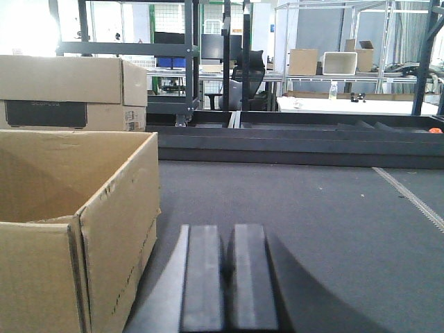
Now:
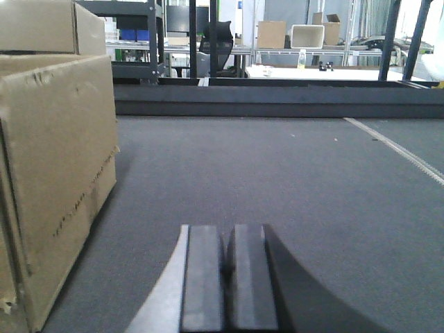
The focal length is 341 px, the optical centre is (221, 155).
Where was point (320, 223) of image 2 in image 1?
[342, 296]
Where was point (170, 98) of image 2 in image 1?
[204, 145]
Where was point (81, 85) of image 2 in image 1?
[136, 175]
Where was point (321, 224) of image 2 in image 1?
[343, 297]
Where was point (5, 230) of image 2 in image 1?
[81, 322]
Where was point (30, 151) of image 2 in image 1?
[100, 254]
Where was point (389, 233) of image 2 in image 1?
[407, 310]
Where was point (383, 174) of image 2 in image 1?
[407, 240]
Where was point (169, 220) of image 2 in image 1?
hidden
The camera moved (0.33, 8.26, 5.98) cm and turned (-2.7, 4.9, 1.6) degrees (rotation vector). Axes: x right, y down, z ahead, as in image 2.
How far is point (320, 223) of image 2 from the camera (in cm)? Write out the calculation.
Same point in image 1: (342, 296)
Lens distortion: small
Without the rotation = (342, 296) rotated by (2.7, -4.9, -1.6) degrees = (312, 271)
Shift in y = 271 - 223 = 48 px
Pixels from centre = 271 - 155 = 116 px
Depth = (focal length * move down - pixels from centre * move ahead) / shift = (341 * 8.26 - 116 * 5.98) / 48 = (2816.66 - 693.68) / 48 = 2122.98 / 48 = 44.2 cm
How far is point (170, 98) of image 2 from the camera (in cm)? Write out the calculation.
Same point in image 1: (204, 145)
Lens distortion: small
Without the rotation = (204, 145) rotated by (2.7, -4.9, -1.6) degrees = (174, 130)
Shift in y = 130 - 98 = 32 px
Pixels from centre = 130 - 155 = -25 px
Depth = (focal length * move down - pixels from centre * move ahead) / shift = (341 * 8.26 - (-25) * 5.98) / 32 = (2816.66 - (-149.5)) / 32 = 2966.16 / 32 = 92.7 cm
